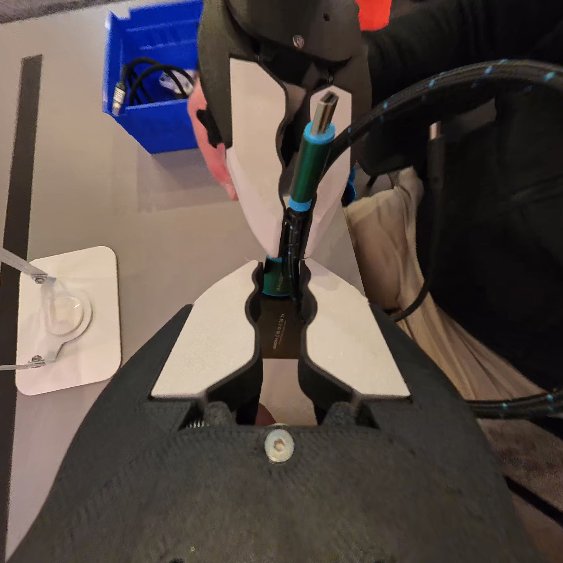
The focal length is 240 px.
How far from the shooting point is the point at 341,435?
0.165 ft

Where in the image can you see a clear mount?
[67, 320]

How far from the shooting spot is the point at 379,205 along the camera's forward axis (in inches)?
17.89

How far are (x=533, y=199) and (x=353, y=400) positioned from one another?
31.6cm

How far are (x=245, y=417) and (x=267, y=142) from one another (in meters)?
0.344

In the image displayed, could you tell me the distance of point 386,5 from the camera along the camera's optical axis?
43.24 inches

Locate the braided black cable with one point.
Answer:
(292,231)

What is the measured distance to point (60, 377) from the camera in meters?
0.373

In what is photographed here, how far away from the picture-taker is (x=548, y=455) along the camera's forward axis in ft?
3.017

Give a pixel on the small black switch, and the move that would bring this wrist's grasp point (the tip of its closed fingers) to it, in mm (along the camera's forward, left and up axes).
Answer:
[279, 332], offset (3, 2, -41)

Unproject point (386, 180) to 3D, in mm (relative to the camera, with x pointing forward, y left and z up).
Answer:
(1125, -501, 481)

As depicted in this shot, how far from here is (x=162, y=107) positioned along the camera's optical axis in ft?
1.192

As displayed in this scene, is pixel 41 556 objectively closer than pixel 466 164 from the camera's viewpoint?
Yes

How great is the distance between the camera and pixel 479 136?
304 millimetres

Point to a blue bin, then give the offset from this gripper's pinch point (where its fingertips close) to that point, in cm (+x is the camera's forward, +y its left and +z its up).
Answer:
[152,127], offset (25.4, 21.7, 24.8)

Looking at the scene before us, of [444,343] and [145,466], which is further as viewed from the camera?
[444,343]

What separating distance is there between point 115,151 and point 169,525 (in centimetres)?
60.4

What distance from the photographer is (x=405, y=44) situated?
0.248m

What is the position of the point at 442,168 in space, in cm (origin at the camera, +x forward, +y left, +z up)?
(18.4, -12.5, 8.8)

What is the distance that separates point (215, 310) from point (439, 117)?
408mm

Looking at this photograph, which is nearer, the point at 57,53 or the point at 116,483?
the point at 116,483
